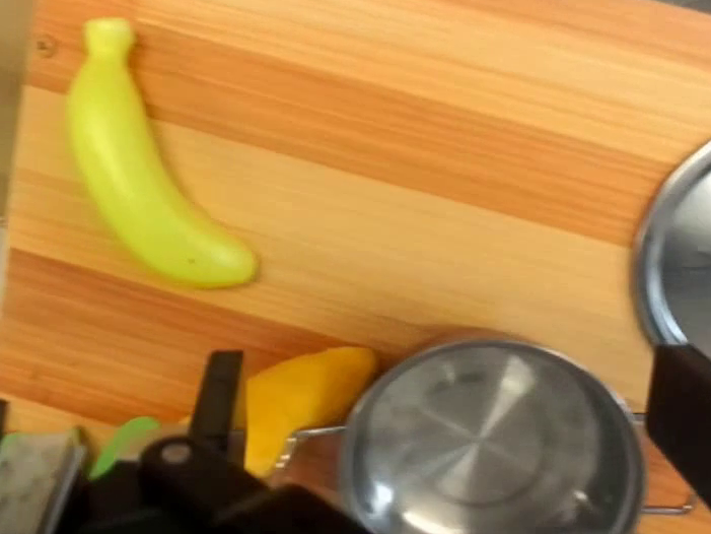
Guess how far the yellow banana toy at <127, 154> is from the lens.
240 mm.
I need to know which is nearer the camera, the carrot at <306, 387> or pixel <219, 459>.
Pixel <219, 459>.
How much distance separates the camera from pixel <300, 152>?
260 mm.
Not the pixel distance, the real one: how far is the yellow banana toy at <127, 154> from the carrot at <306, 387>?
98 mm.
